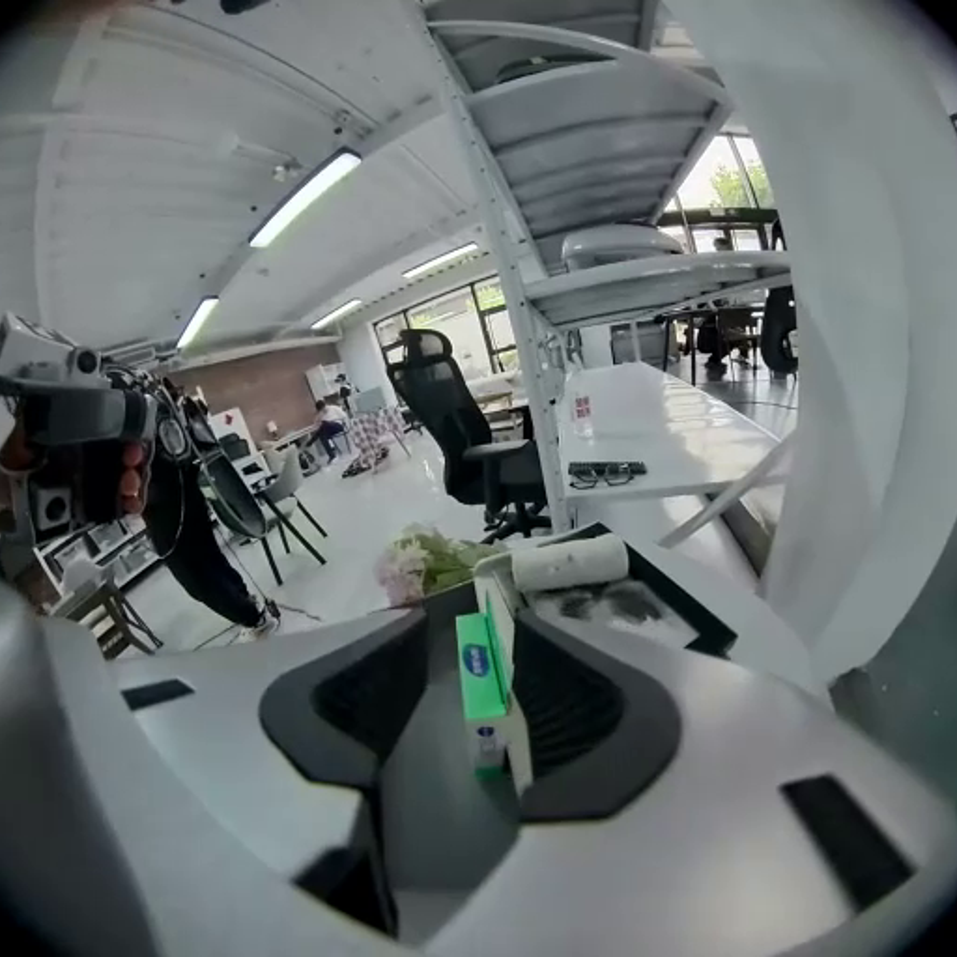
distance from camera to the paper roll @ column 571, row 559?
7.7 in.
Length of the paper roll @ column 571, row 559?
3.3 in.
